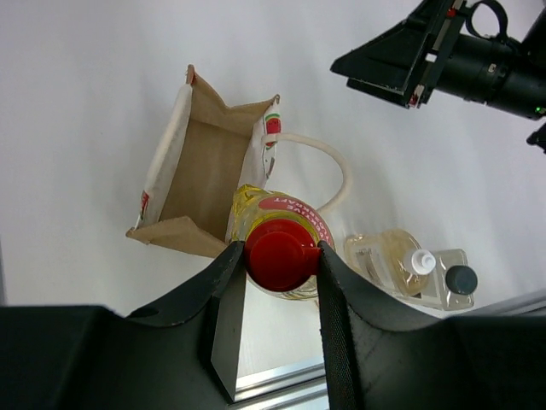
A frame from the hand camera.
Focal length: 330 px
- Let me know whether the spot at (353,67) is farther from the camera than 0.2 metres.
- yes
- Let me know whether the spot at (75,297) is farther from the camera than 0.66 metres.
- no
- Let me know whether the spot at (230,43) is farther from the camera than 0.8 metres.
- no
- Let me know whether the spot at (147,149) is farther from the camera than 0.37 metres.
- yes
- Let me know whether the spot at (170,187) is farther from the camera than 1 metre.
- no
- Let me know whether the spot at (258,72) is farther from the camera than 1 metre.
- no
